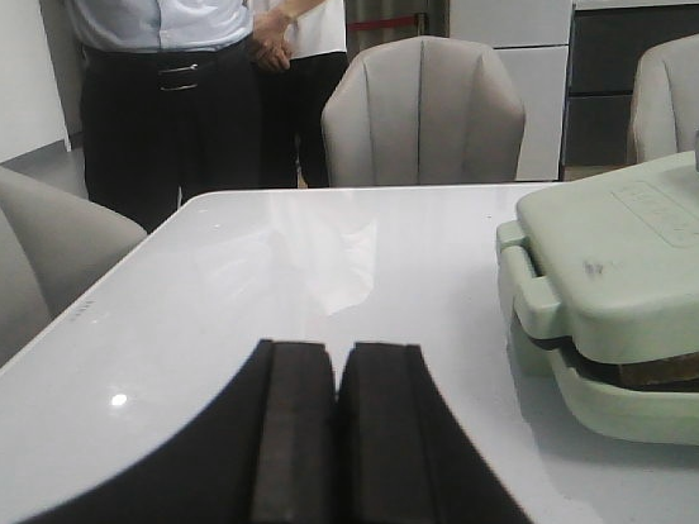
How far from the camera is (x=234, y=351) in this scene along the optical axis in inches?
20.58

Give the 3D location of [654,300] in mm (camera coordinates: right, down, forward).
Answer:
(157, 20, 326)

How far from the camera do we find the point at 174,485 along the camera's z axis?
0.239 feet

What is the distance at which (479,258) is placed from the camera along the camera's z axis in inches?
26.59

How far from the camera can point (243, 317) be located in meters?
0.578

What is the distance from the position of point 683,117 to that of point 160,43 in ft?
3.477

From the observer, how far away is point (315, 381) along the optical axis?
10.2 cm

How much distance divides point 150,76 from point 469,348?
1023mm

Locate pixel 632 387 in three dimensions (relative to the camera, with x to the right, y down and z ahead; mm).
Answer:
(153, 68, 342)

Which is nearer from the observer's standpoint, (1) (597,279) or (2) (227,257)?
(1) (597,279)

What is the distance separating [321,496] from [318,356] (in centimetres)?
3.5

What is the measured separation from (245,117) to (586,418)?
1.235m

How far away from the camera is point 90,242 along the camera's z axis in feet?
2.479

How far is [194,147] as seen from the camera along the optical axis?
138.5cm

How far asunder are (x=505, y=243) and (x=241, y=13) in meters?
1.093

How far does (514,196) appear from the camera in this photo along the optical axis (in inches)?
34.13

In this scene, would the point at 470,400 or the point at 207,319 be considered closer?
the point at 470,400

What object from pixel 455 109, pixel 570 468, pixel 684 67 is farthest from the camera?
pixel 455 109

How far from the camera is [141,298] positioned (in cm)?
63.0

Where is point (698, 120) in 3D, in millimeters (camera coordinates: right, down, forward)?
(704, -286, 1268)

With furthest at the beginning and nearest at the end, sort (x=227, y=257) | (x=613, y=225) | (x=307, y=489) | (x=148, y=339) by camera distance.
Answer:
(x=227, y=257)
(x=148, y=339)
(x=613, y=225)
(x=307, y=489)

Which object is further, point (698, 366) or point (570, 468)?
point (570, 468)

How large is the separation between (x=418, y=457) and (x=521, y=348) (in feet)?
1.280
